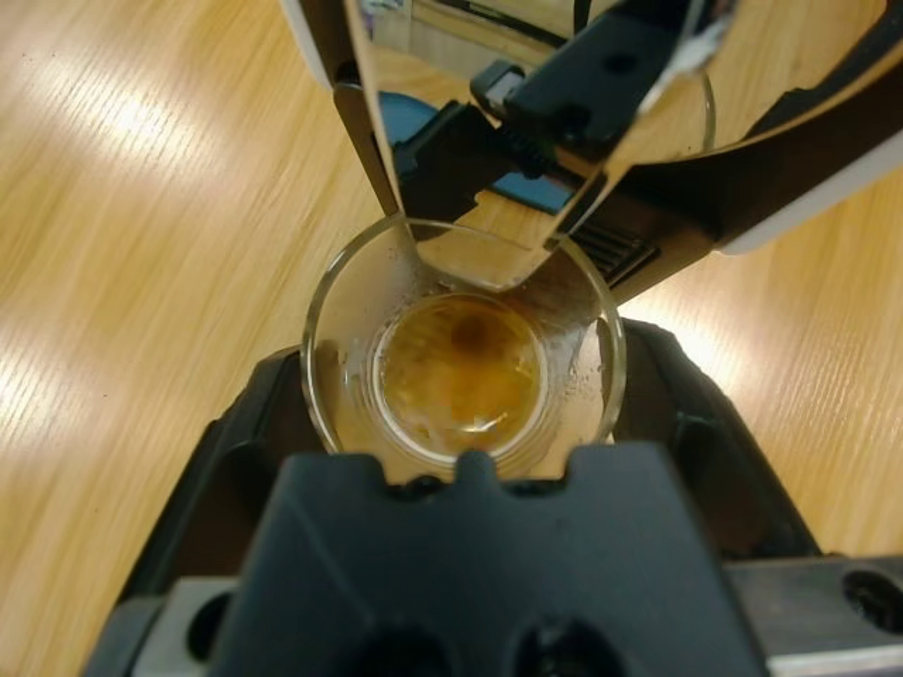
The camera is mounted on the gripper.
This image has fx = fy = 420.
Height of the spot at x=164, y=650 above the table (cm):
14.9
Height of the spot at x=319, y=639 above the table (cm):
15.6
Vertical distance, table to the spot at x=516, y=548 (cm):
15.1
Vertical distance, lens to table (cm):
19.9
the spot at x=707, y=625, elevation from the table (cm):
15.8
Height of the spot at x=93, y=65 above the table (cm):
0.0
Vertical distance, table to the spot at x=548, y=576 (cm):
15.3
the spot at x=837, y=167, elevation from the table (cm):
14.4
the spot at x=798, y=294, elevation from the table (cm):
0.0
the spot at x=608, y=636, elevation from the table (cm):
15.7
